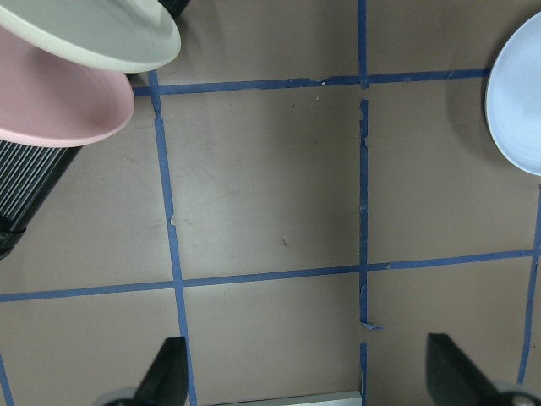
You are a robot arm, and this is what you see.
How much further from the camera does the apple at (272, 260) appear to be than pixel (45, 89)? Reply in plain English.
I don't see an apple.
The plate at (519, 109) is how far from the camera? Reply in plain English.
Depth: 47.8 cm.
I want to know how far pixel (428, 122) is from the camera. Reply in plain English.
Roughly 47.6 cm from the viewpoint.
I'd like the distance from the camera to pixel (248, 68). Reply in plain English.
That's 44.3 cm.
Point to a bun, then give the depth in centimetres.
I can't see the bun here.
